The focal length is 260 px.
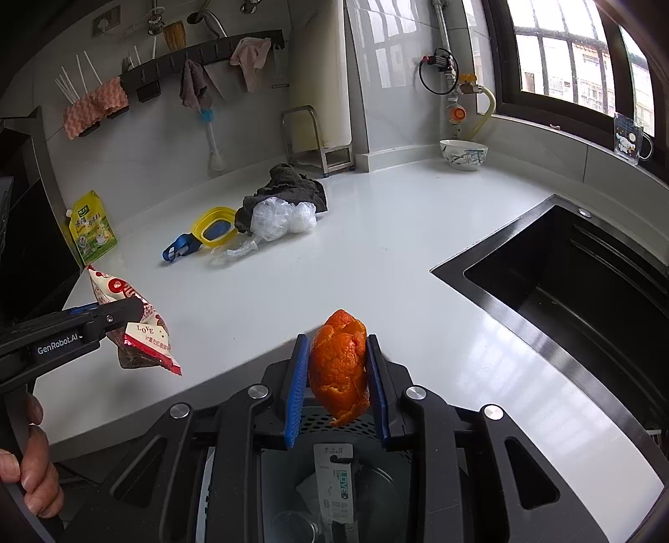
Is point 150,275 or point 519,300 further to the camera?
point 519,300

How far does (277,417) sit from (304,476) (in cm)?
33.3

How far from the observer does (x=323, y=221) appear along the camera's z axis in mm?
354

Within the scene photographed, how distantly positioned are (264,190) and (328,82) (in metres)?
0.278

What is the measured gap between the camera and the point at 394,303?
213 mm

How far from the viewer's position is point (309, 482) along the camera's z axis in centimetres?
29.6

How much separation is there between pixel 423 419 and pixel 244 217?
30.5 centimetres

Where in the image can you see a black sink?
[586,284]

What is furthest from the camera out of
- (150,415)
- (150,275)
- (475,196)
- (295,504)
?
(475,196)

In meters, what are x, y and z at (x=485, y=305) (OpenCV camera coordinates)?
(0.128, 0.018, 0.193)

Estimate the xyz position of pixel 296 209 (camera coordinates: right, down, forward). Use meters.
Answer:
(-0.049, -0.094, 0.308)

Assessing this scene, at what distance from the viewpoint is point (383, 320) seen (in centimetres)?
20.0

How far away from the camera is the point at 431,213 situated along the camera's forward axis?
335 millimetres

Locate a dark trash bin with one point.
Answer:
[387, 446]

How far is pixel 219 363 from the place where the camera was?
0.610 feet

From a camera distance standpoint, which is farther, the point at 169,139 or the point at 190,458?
the point at 169,139

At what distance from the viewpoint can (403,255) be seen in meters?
0.264

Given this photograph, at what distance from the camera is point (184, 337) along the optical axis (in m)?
0.212

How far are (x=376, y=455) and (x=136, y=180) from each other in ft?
2.544

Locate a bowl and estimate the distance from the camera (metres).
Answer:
(462, 155), 0.452 metres
